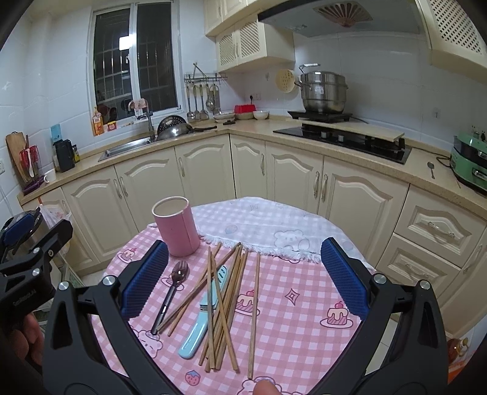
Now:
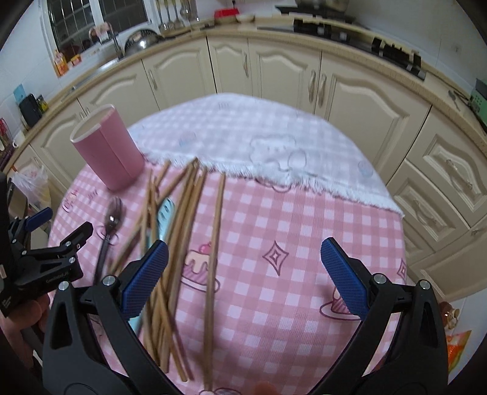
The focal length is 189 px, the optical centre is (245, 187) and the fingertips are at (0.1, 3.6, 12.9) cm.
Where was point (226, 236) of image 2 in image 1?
[263, 286]
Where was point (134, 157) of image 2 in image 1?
[195, 237]
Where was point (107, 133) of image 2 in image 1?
[185, 218]
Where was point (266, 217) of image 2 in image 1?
[286, 276]
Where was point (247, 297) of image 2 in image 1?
[276, 317]
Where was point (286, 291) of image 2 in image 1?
[299, 313]
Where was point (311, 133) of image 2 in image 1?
[313, 227]
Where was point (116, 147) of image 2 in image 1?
[188, 228]
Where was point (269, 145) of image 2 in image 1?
[286, 236]
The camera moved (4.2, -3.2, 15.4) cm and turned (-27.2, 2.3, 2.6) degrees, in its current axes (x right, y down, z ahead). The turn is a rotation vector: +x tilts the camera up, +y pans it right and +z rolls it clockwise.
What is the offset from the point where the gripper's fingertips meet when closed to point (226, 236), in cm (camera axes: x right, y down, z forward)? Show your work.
Match in image 1: (263, 286)
Lens distortion: too large to triangulate
Estimated depth ≈ 19.1 cm
Right of the camera = (x − centre x) × depth / focal length = (226 − 245) × 19.1 / 189 = -1.9 cm
Down from the camera = (y − centre y) × depth / focal length = (236 − 187) × 19.1 / 189 = 5.0 cm
Offset = (right, down, depth) − fingertips = (-1.9, 5.0, 19.1) − (0.1, 3.6, 12.9) = (-2.0, 1.4, 6.2) cm
Between the fingers? no
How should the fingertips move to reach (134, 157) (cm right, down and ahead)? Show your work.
Match in image 1: (195, 237)
Lens distortion: too large to triangulate
Estimated depth ≈ 24.3 cm
Right of the camera ≈ -16.5 cm
Down from the camera ≈ -4.4 cm
Offset = (right, down, depth) − fingertips = (-16.5, -4.4, 24.3) − (0.1, 3.6, 12.9) = (-16.6, -8.0, 11.4) cm
Between the fingers? no
